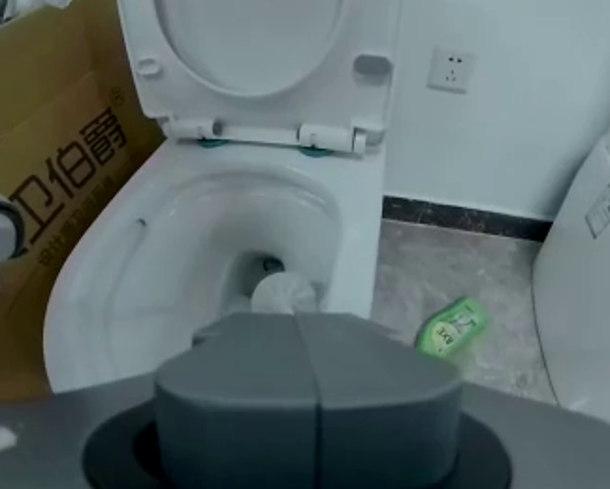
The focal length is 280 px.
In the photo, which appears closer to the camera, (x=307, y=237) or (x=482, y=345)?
(x=307, y=237)

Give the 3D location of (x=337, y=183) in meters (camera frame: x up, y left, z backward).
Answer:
(0.078, -0.043, -0.356)

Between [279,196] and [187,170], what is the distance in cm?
14.6

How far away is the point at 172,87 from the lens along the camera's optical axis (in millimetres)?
342

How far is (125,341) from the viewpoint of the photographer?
32.1 cm

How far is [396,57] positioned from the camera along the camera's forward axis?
0.848ft

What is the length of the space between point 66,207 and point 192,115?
25.2 centimetres

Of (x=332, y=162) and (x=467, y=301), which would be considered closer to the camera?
(x=332, y=162)

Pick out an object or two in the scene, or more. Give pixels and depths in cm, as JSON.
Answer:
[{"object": "green packet", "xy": [454, 330], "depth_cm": 58.3}]

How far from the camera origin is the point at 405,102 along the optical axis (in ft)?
1.803

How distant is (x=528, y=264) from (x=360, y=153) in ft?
2.283

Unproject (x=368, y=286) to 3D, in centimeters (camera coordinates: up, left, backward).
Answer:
(-4.1, -6.0, -26.7)

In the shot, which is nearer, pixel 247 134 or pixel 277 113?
pixel 277 113

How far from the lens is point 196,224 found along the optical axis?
1.490 feet

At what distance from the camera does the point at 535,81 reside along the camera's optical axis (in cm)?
42.6

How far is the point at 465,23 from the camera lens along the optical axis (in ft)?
1.278

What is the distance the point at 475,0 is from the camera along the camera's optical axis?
35.3 centimetres

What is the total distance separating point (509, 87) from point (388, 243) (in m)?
0.493
